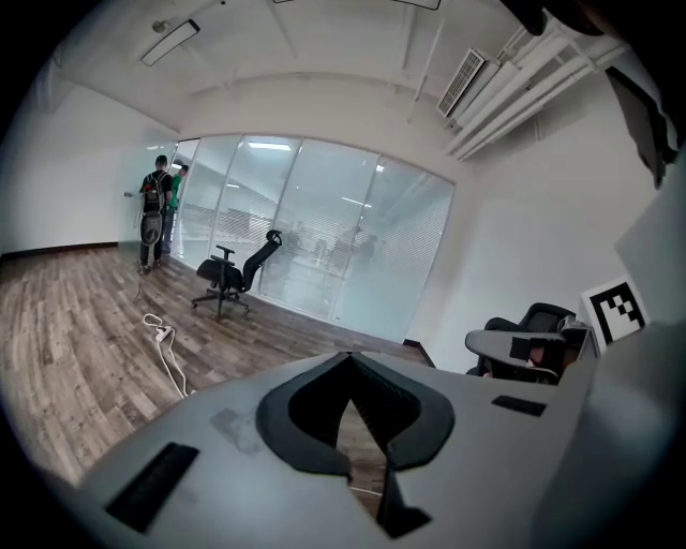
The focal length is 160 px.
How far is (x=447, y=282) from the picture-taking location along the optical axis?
6.320 ft

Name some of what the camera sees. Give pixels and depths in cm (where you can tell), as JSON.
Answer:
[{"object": "black office chair", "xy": [230, 281], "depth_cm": 146.5}, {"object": "glass wall", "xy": [323, 248]}]

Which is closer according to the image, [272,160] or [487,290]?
[487,290]

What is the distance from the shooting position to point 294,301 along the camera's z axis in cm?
211.6

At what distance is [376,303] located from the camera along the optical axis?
2054mm

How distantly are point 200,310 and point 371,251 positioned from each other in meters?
2.057

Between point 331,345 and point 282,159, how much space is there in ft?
7.949

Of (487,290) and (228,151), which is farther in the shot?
(228,151)

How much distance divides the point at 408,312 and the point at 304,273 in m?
1.463

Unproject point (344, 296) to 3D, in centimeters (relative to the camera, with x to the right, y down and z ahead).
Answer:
(-1.2, 29.2, 206.4)

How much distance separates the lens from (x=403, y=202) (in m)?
1.839

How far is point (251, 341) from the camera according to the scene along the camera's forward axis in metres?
1.287

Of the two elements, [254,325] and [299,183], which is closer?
[254,325]

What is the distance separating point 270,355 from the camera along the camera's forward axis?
3.994 feet

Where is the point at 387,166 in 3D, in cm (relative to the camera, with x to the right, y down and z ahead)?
(52.4, -134.4, 177.8)

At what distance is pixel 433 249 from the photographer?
190.3 centimetres

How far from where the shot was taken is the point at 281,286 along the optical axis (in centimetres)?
209.4

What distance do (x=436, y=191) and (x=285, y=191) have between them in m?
1.949
